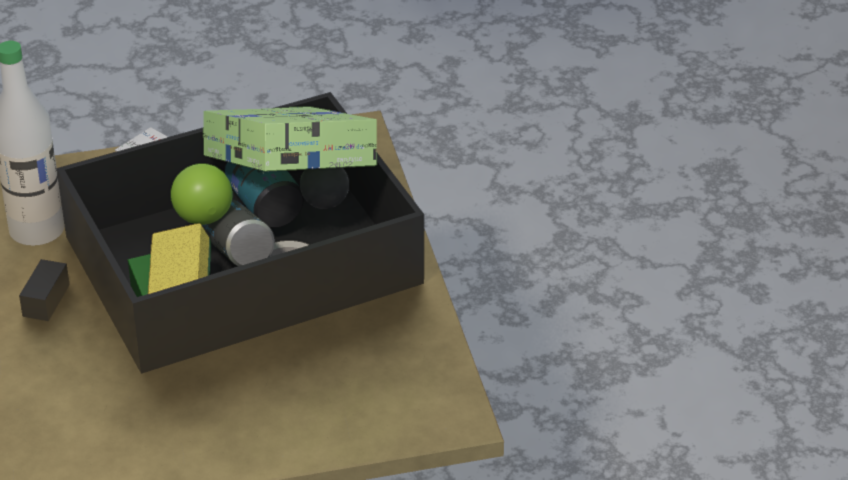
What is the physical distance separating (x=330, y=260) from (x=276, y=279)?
75mm

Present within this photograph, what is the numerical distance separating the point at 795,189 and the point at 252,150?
5.166 ft

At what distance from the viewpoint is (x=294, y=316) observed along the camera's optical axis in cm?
265.6

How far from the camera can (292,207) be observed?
108.68 inches

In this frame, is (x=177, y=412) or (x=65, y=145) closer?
(x=177, y=412)

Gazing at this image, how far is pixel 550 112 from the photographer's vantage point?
4082mm

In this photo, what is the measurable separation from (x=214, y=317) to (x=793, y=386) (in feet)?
4.180

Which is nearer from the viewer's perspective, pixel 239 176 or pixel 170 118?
pixel 239 176

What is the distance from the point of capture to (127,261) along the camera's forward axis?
2.756m

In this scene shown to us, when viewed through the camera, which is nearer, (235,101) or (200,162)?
(200,162)

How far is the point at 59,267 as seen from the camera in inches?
106.00

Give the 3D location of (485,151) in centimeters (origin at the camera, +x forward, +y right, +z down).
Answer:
(398.4, 12.0, -17.3)

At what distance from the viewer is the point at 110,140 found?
4005mm

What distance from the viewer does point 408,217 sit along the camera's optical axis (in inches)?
104.18

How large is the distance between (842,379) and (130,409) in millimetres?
1443

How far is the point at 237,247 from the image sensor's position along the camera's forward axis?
2662mm

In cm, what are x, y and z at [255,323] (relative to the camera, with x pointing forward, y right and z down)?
(263.1, -21.7, 10.8)
